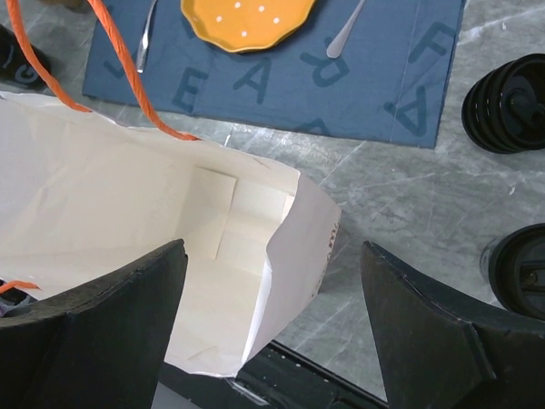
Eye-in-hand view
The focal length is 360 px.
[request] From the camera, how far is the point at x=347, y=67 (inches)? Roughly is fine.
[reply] approx. 17 inches
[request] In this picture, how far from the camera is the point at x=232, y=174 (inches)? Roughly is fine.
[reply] approx. 19 inches
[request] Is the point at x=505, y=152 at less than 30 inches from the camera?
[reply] yes
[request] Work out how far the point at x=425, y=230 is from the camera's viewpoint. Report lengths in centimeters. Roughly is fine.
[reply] approx. 41 centimeters
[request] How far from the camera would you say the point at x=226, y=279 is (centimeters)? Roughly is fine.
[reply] approx. 44 centimeters
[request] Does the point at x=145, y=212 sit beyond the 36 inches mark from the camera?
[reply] no
